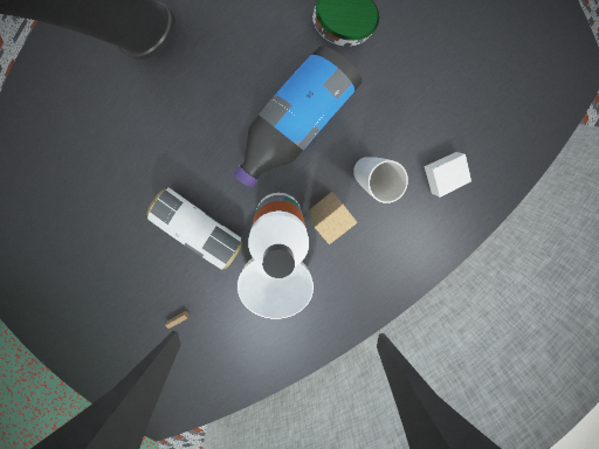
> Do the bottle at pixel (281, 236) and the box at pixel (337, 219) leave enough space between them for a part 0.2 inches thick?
yes
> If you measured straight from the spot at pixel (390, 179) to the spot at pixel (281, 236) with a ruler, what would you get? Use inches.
roughly 6.9 inches
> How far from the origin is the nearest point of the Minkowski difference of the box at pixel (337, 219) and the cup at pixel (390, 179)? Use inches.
roughly 1.3 inches
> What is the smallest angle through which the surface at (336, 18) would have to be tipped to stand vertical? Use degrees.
roughly 90 deg
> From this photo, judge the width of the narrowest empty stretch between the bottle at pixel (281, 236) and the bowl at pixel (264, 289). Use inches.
roughly 0.2 inches
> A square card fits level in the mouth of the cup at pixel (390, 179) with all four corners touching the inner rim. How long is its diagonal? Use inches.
roughly 1.8 inches
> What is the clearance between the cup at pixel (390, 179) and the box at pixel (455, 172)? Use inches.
roughly 2.8 inches
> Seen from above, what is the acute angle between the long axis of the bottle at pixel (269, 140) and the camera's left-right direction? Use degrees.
roughly 50 deg
